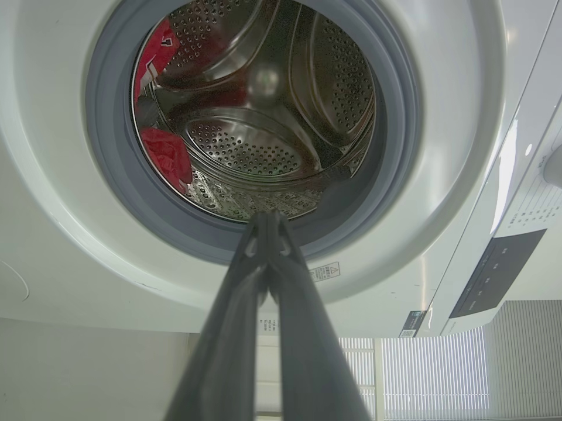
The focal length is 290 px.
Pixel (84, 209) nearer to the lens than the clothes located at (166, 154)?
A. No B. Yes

B.

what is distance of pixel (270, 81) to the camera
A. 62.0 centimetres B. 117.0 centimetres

A.

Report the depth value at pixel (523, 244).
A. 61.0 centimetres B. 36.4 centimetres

B.

